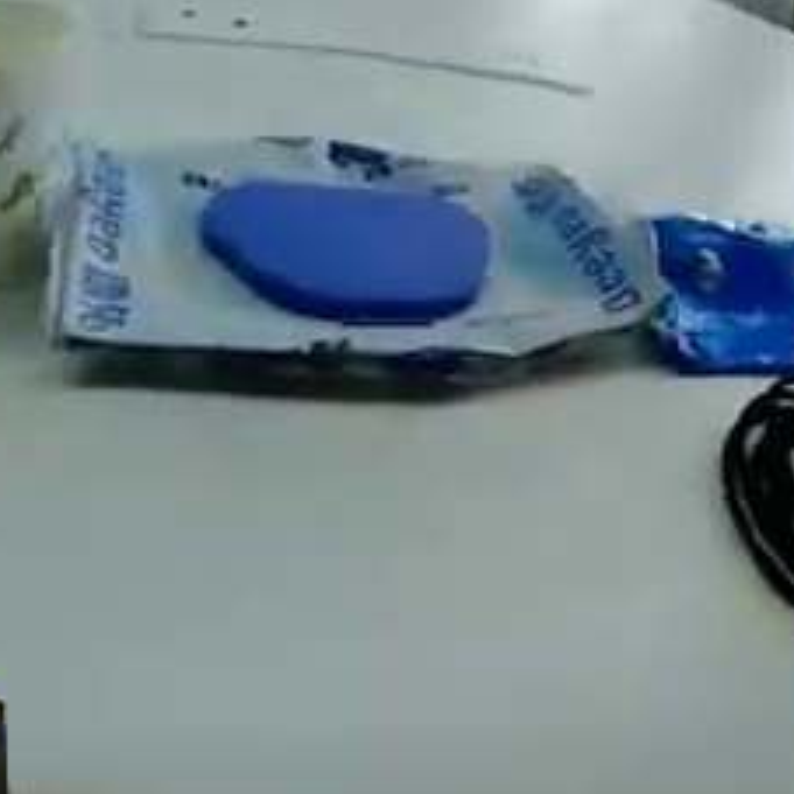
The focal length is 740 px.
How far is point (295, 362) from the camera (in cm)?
21.4
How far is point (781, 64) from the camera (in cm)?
84.5
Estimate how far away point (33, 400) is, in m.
0.187
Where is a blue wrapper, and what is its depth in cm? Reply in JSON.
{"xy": [743, 309], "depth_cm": 31.8}
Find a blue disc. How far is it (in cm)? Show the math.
Position in the image: (323, 250)
Opposite edges: (203, 247), (489, 261)
Apparent size = sqrt((489 - 203)^2 + (261 - 247)^2) = 286 px
Real size ≈ 10.3 cm
Depth = focal length * real size / apparent size = 740 * 10.3 / 286 = 26.7 cm
